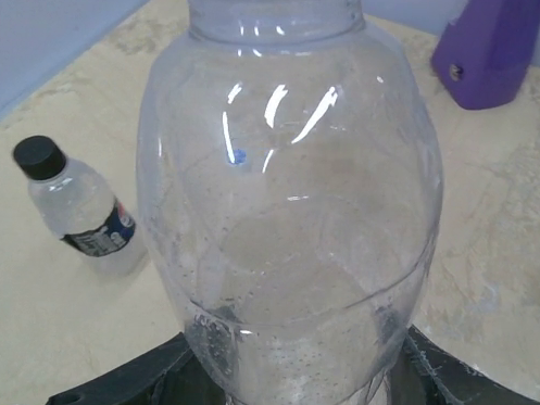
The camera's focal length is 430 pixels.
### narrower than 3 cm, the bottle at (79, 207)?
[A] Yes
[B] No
[B] No

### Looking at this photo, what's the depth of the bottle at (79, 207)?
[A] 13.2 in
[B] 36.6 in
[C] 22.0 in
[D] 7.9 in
[A] 13.2 in

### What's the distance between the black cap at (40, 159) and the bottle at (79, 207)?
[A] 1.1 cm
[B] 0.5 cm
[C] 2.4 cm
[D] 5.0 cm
[D] 5.0 cm

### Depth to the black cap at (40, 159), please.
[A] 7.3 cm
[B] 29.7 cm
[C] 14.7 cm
[B] 29.7 cm

